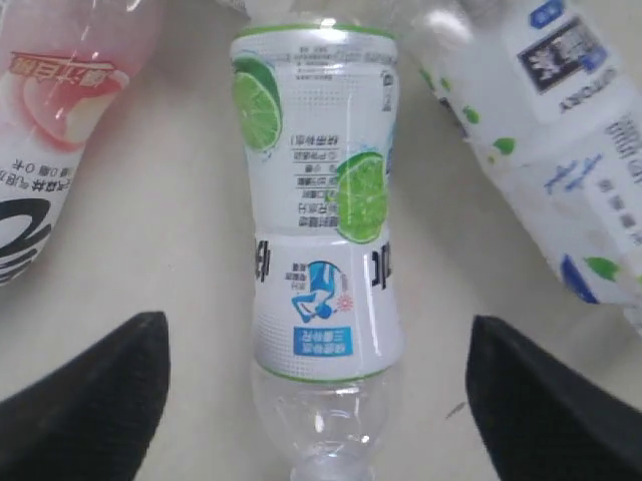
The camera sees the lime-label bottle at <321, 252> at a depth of 19 cm.
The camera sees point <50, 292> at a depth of 28 cm.
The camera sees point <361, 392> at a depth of 20 cm.
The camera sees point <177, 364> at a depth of 28 cm.
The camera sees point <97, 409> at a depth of 8 cm.
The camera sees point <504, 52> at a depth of 18 cm.
